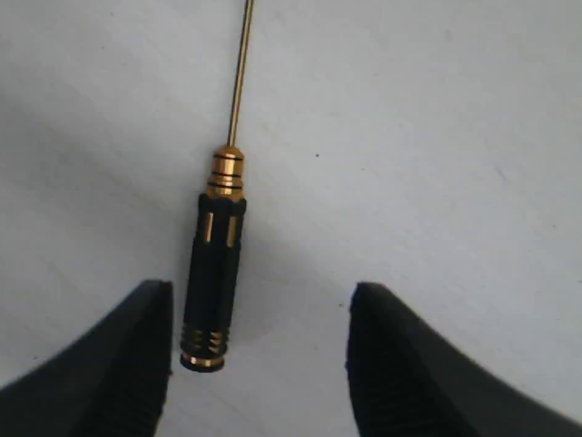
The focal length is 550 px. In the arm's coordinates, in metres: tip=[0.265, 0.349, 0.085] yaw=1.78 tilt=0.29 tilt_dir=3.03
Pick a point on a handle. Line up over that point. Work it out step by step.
Handle: at (215, 271)
Spot straight below the gripper: (235, 246)
Gap right in the picture ≈ -0.008 m
Gap up in the picture ≈ -0.010 m
Picture right, in the arm's axes = (cos(yaw), sin(yaw)) = (cos(1.78), sin(1.78)) = (-0.208, 0.978)
Picture up, in the arm's axes = (-sin(yaw), cos(yaw)) = (-0.978, -0.208)
Move = gap right × picture right + gap up × picture up = -0.008 × (-0.208, 0.978) + (-0.010) × (-0.978, -0.208) = (0.011, -0.006) m
Target = tip + move = (0.265, 0.349) + (0.011, -0.006) = (0.276, 0.343) m
Distance to move = √(0.011² + (-0.006)²) = 0.013 m
Already lined up (within 0.02 m)? 0.013 < 0.02, so yes
